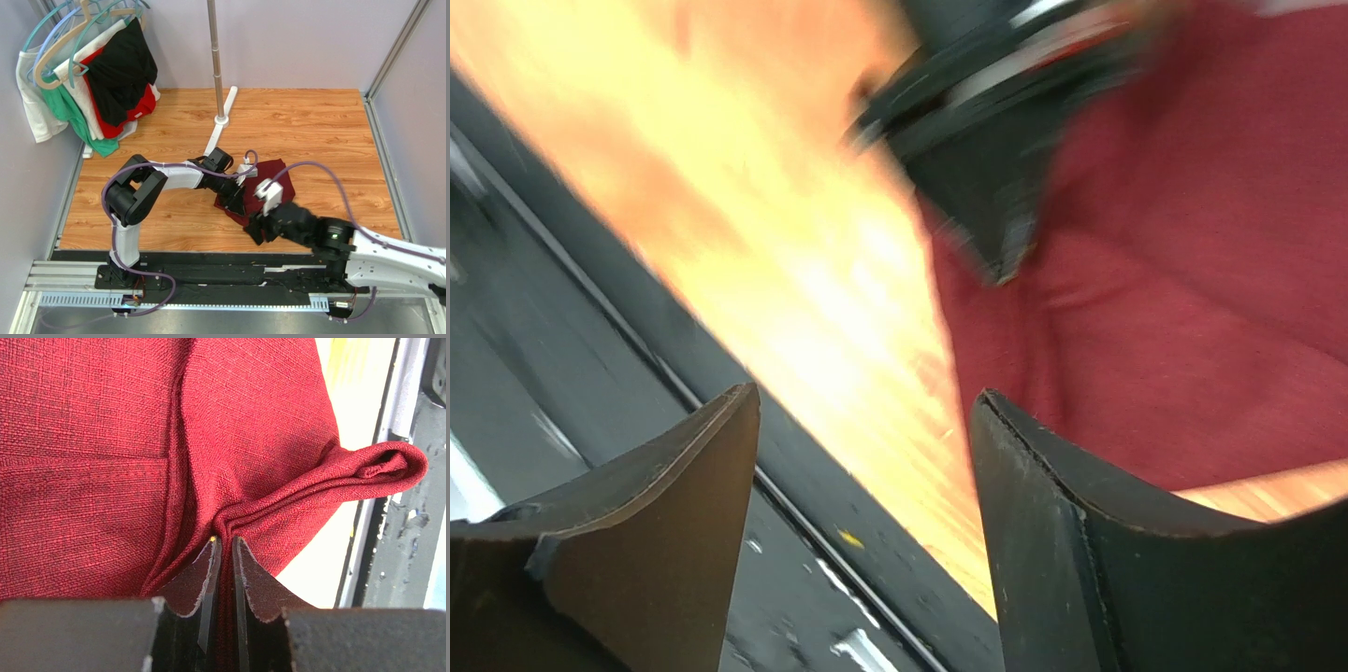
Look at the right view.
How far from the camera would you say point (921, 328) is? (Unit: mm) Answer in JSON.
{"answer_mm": 289}
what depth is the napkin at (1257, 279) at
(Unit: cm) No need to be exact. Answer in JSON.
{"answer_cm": 26}
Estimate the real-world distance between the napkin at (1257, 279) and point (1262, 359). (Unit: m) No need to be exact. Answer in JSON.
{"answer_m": 0.03}
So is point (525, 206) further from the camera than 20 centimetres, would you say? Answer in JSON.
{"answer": true}
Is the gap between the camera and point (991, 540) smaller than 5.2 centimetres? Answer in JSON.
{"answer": false}
